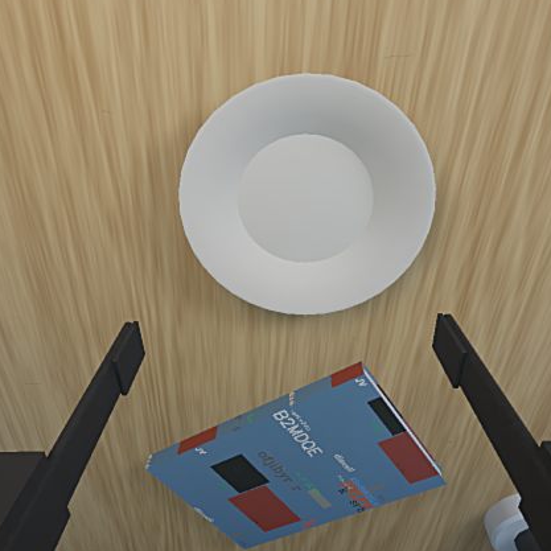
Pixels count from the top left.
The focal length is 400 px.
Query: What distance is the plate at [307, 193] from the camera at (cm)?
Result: Approx. 25.3 cm
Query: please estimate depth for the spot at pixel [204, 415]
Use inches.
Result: Approx. 14.6 in
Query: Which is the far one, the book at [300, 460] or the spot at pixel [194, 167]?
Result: The book at [300, 460]
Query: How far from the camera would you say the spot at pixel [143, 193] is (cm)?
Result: Approx. 26.4 cm
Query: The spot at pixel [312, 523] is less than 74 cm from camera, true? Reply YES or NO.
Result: YES
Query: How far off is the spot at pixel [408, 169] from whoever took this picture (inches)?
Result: Approx. 9.1 in
